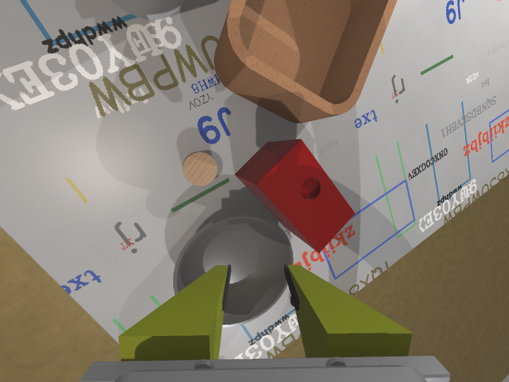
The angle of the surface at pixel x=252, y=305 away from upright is 31°.
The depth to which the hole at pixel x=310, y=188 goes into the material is 0.5 cm.
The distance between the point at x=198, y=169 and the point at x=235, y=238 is 8.8 cm.
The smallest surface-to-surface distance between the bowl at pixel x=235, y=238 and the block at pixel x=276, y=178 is 0.6 cm.
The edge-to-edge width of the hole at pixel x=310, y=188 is 1.9 cm.
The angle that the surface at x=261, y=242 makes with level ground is 35°.
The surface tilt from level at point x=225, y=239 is 0°.
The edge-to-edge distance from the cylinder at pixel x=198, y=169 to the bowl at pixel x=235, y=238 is 3.3 cm.
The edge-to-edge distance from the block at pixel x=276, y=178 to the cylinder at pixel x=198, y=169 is 2.2 cm.
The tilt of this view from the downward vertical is 22°.
